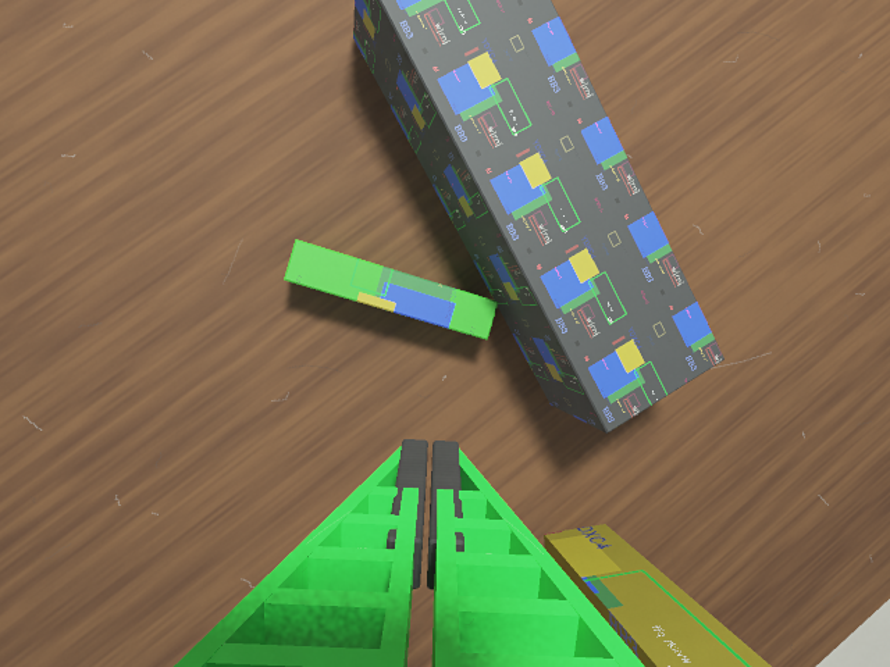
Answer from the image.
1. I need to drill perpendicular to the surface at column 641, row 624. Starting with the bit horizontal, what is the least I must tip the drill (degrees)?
0°
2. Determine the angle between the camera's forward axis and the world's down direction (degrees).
11°
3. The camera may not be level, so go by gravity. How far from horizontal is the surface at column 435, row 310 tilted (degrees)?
0°
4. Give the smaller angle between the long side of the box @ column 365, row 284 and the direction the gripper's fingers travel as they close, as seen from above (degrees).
14°
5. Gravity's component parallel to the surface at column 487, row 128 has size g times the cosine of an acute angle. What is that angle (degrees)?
90°
